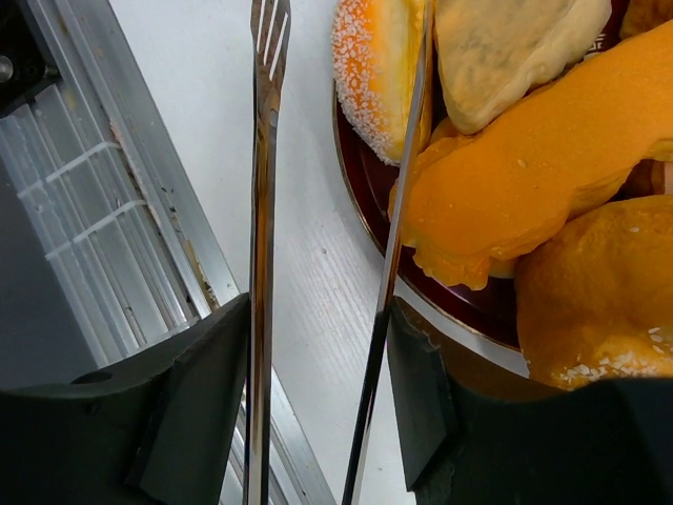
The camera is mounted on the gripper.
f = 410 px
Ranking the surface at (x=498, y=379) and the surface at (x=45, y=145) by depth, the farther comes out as the surface at (x=45, y=145).
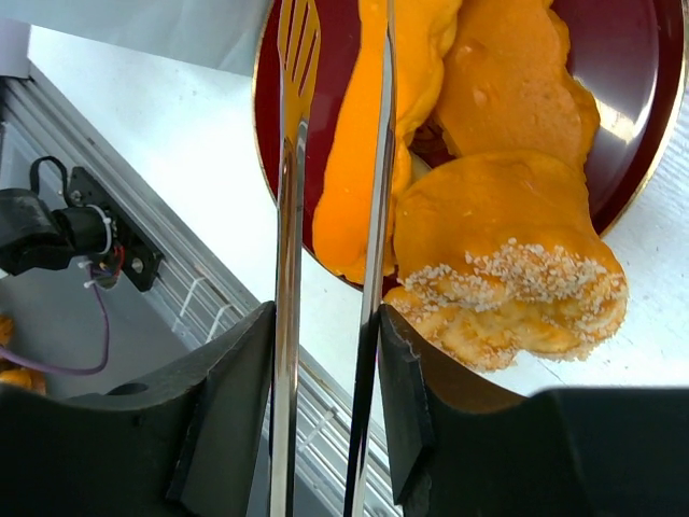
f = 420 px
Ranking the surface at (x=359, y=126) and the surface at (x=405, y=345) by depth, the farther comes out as the surface at (x=359, y=126).
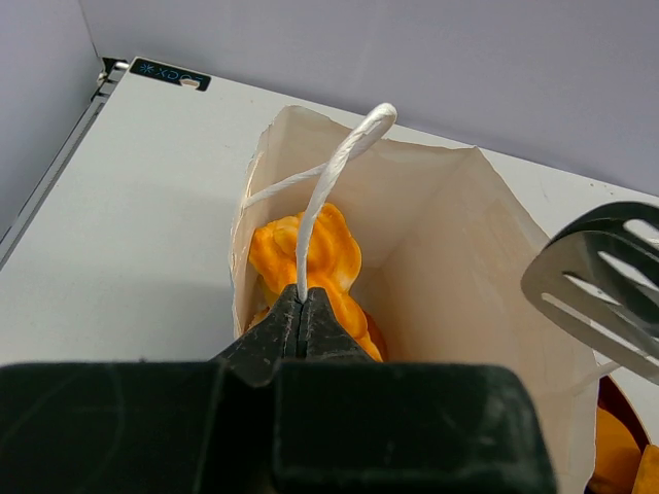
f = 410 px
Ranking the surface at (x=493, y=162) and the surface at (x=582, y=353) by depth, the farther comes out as the surface at (x=493, y=162).
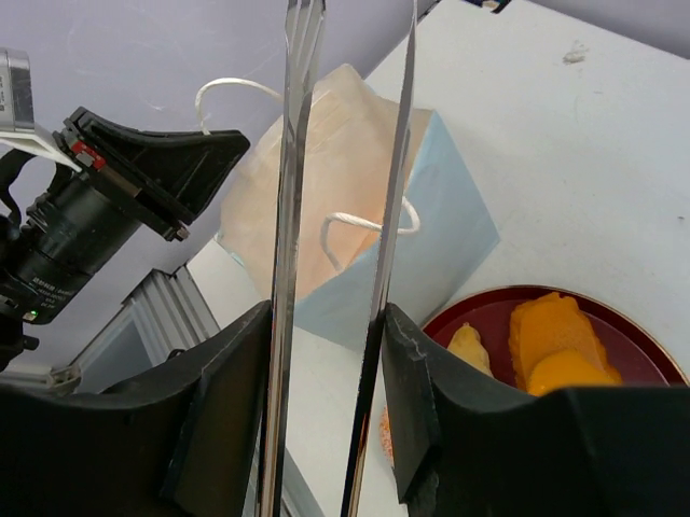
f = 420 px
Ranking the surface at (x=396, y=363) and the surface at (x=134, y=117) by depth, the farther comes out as the surface at (x=134, y=117).
